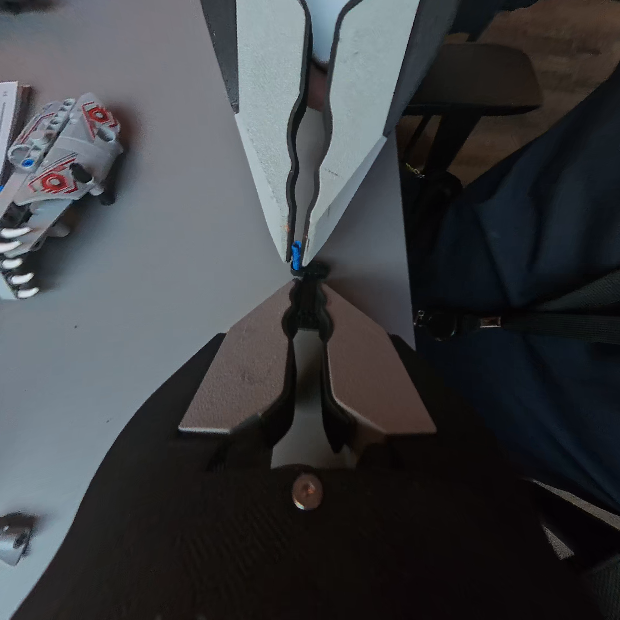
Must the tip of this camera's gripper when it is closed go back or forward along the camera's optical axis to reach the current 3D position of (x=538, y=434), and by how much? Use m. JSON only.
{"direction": "forward", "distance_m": 0.060}

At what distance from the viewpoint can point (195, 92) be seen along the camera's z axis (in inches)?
7.08

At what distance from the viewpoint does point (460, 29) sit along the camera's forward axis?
0.202 m

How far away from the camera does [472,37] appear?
2.438ft

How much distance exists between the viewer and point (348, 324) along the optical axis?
0.328 ft

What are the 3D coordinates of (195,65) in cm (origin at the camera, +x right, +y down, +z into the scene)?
(-8.1, -17.4, 18.5)

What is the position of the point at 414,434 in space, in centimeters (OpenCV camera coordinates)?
(2.6, 3.1, 6.4)

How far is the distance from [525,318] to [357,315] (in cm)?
16.8

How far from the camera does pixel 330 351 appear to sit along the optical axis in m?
0.089

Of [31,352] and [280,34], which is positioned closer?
[280,34]

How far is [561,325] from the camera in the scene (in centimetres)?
17.5

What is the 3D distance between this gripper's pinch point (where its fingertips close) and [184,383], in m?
0.092

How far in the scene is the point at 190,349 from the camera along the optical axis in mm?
140

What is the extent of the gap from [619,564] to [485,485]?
309 mm

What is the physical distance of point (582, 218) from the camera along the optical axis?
0.573 ft

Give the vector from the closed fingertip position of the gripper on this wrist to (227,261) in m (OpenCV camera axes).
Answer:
(-0.048, -0.014, 0.001)

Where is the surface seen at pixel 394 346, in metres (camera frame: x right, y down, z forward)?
(0.029, 0.013, 0.090)

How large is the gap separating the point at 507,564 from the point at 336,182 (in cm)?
11.8

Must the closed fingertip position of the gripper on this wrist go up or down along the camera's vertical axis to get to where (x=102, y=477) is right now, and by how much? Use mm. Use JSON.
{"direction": "down", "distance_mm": 51}

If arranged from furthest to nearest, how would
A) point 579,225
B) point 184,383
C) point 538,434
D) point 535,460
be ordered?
point 535,460 > point 538,434 > point 579,225 > point 184,383

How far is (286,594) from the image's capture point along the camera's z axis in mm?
39

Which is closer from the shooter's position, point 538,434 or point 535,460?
point 538,434

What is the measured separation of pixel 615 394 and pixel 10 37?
0.450 meters

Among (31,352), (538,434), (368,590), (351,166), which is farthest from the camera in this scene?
(538,434)

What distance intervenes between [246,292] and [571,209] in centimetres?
22.5

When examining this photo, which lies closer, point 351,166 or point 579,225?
point 351,166

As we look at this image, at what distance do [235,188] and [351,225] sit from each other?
7.8cm
